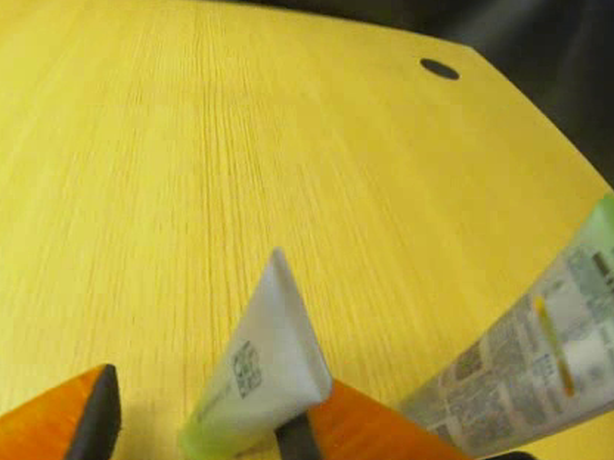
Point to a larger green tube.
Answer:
(566, 350)

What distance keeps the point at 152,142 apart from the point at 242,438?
218 mm

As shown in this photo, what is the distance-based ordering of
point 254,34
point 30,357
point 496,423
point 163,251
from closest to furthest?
point 496,423 < point 30,357 < point 163,251 < point 254,34

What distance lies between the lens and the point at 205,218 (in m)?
0.24

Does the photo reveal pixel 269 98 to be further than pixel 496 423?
Yes

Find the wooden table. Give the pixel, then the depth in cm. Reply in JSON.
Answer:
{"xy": [171, 120], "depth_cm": 30.2}

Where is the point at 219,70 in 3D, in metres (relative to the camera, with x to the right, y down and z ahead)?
(-0.071, -0.153, 0.372)

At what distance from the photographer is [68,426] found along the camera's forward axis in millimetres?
98

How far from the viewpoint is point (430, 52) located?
562 millimetres

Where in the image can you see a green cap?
(257, 363)

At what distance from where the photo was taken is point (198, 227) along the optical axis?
0.784 ft

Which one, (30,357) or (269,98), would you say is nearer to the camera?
(30,357)

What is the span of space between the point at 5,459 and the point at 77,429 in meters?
0.02

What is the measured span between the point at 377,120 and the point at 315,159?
9.7 cm

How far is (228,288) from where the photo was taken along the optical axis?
21.8 cm

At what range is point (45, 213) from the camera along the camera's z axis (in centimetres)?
21.3

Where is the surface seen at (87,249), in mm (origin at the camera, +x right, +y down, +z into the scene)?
(-103, 13, 207)

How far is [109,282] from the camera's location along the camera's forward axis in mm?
199

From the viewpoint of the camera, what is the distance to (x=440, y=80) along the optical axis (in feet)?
1.61

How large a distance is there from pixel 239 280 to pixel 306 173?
4.16 inches
